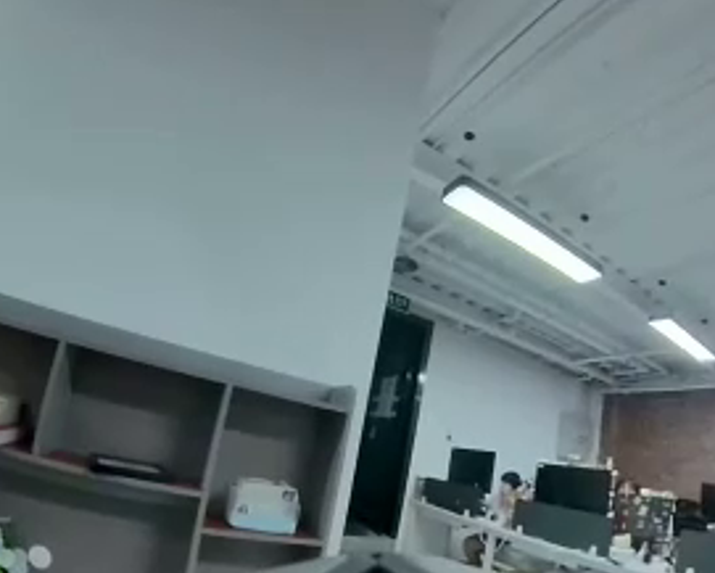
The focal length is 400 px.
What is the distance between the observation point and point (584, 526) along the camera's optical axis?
1.890 metres

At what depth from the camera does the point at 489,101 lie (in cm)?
187.9

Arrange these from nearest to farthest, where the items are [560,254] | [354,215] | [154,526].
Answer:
[154,526], [354,215], [560,254]

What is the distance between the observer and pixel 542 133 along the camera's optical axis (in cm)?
196.3

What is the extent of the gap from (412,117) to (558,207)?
5.430 ft

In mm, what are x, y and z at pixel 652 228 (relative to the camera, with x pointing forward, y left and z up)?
(2331, -1958, 464)

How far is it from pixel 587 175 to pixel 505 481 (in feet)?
8.761

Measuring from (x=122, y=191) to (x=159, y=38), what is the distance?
0.465 m

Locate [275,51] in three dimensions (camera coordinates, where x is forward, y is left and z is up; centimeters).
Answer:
(108.6, 23.0, 67.4)

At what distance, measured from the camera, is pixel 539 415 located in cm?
437.2

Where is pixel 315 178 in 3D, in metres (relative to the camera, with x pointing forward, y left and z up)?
(1.026, 0.107, 0.278)

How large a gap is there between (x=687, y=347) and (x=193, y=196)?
13.477 ft

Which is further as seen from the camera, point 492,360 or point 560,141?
point 492,360

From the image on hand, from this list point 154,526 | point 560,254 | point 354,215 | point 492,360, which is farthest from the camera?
point 492,360

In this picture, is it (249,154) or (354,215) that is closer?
(249,154)

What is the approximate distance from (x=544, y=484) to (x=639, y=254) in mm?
1847

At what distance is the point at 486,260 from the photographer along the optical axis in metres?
3.264

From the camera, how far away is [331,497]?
71.6cm

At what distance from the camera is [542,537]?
2102 millimetres

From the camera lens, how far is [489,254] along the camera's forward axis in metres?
3.198

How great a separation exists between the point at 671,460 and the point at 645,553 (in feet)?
10.388

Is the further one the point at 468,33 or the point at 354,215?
the point at 468,33

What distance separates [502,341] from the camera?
4450 mm
